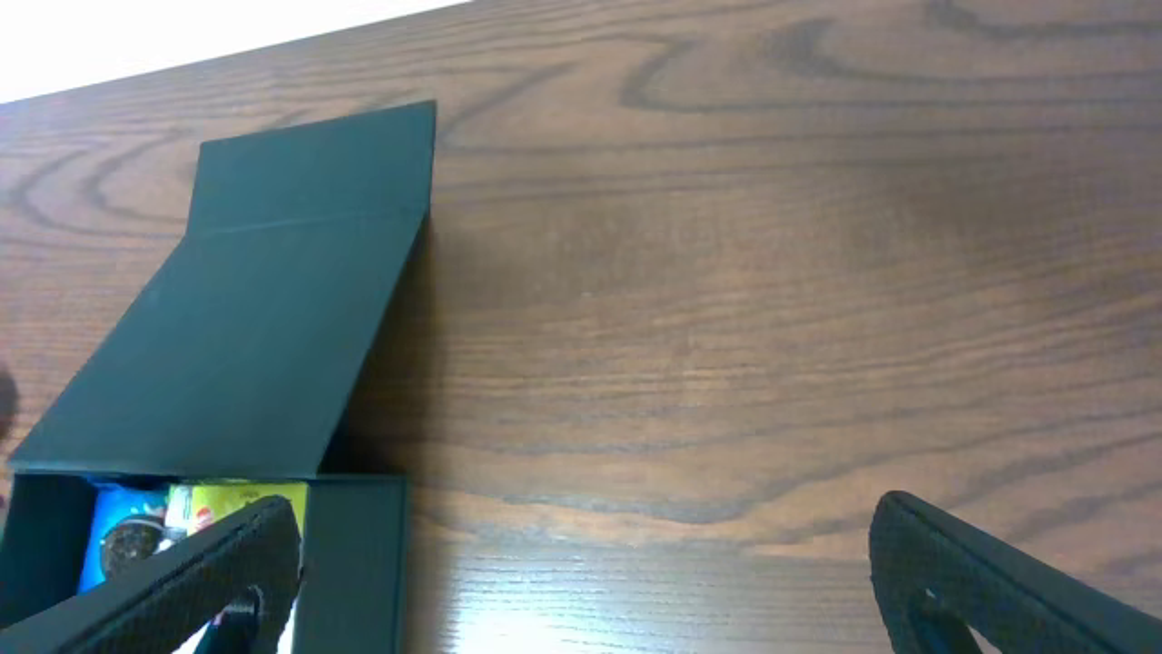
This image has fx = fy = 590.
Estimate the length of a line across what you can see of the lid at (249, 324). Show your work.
Real size ~ 25.9 cm
Edge pixels: (158, 473), (381, 111)
Size in the image = sqrt((381 - 158)**2 + (473 - 111)**2) = 425 px
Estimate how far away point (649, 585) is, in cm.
28.9
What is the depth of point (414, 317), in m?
0.360
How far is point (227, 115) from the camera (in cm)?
44.7
